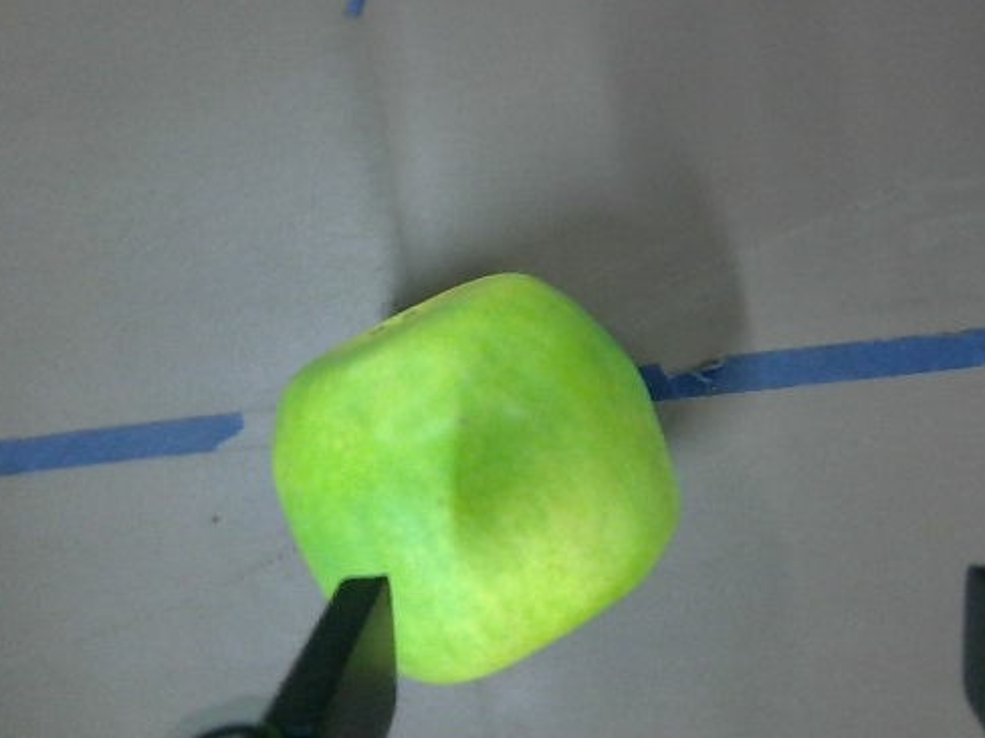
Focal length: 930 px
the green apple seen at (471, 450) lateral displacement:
left: 3.6 centimeters
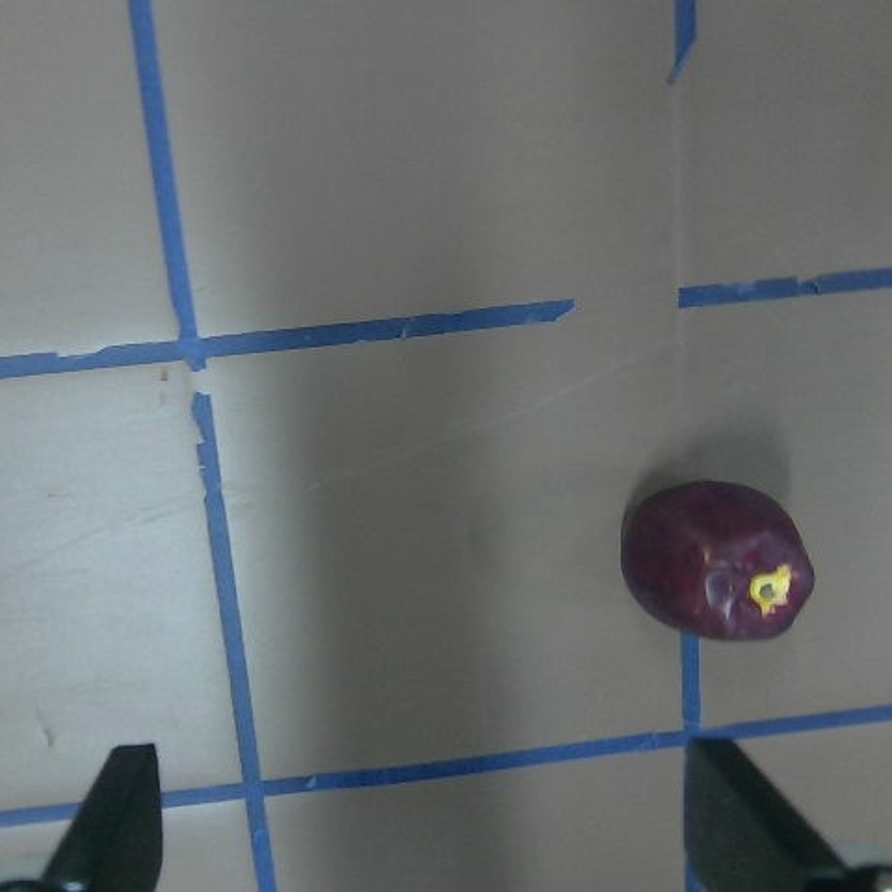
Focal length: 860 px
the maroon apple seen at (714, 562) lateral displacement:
right: 14.8 centimeters
